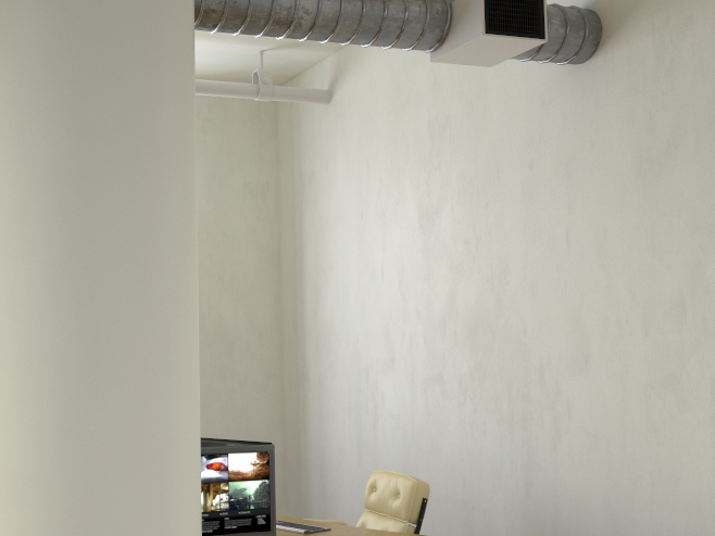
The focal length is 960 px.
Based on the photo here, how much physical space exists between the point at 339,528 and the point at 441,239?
95.9 inches

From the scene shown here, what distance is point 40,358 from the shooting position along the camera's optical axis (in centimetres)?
190

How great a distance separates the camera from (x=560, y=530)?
6.26 m

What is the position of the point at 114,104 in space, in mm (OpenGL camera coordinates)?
(-498, 346, -1983)

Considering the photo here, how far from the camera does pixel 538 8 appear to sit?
560 cm

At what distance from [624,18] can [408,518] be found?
310cm

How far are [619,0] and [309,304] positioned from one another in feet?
13.0

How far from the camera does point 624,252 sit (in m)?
5.93

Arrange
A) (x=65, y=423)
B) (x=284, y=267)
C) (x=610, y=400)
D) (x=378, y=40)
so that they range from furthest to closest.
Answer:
(x=284, y=267), (x=610, y=400), (x=378, y=40), (x=65, y=423)

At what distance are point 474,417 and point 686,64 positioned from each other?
2607 millimetres

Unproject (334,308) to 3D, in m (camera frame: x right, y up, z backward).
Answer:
(-0.21, -0.36, -8.65)

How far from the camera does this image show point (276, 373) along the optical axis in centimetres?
944

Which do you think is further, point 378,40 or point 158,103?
point 378,40

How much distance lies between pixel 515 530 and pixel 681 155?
2.53m

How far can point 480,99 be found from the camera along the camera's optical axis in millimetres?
7041

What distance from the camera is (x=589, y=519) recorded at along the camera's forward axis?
6070 mm

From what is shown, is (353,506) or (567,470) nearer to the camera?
(567,470)

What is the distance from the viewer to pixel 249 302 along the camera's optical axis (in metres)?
9.36

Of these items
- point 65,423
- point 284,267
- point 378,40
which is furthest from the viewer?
point 284,267

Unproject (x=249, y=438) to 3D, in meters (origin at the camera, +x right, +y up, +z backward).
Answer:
(-1.00, -1.63, -9.23)

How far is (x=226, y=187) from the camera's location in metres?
9.35

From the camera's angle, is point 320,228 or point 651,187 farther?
point 320,228

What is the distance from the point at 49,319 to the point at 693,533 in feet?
14.5
